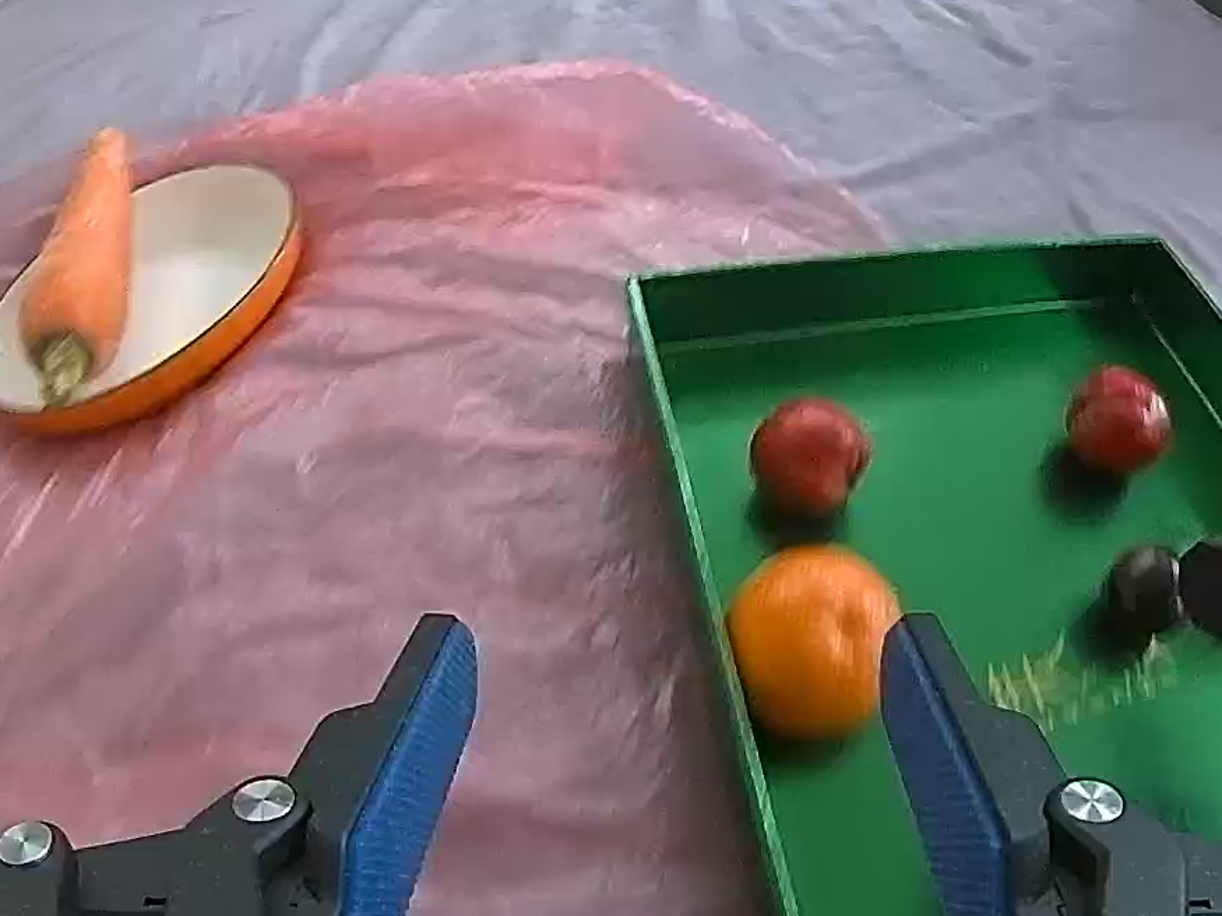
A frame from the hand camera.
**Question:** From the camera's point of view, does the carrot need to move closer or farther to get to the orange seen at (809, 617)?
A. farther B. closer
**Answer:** B.

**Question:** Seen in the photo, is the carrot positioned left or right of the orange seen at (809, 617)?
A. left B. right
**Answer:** A.

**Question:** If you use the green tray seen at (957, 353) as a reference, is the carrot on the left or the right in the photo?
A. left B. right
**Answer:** A.

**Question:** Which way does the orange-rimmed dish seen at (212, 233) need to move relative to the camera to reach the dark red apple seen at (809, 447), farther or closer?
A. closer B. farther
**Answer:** A.

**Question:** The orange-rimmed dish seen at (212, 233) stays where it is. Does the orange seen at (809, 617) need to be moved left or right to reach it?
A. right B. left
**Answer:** B.

